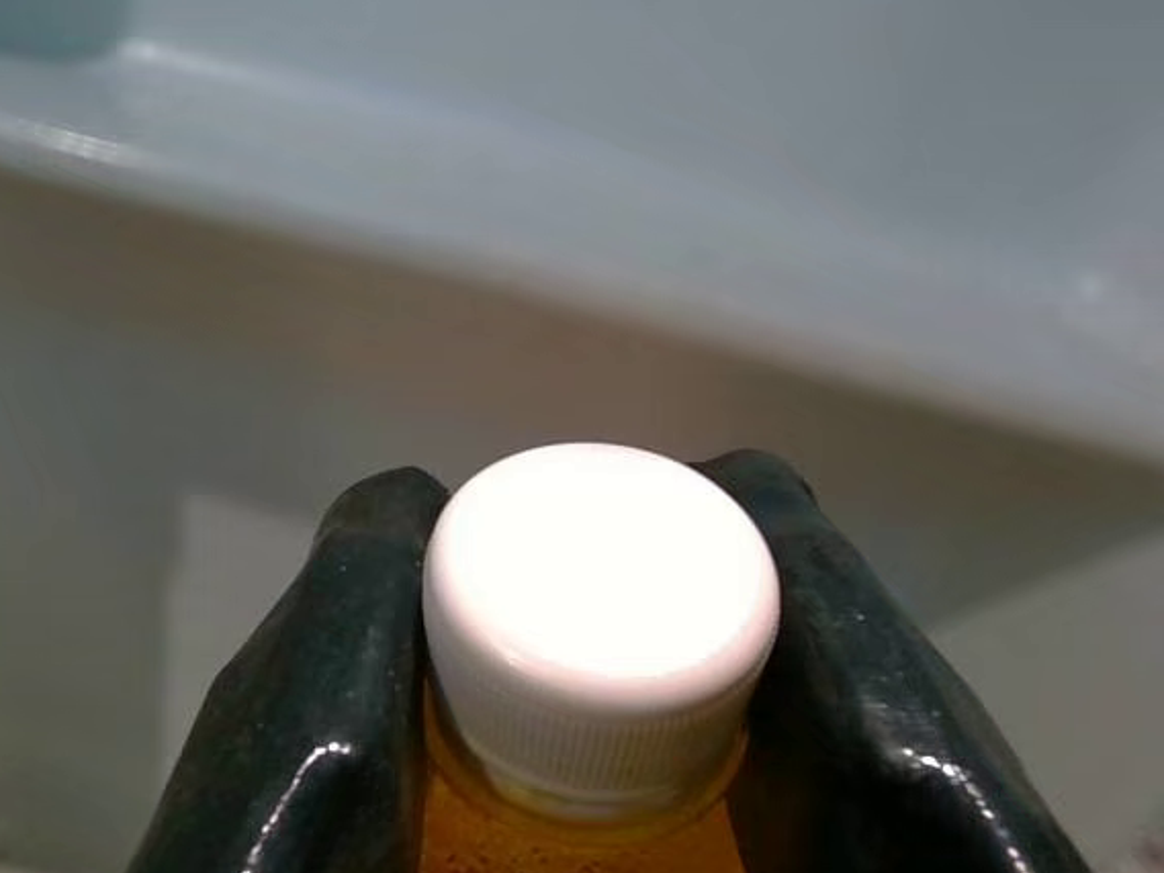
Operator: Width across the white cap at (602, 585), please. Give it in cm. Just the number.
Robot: 2.7
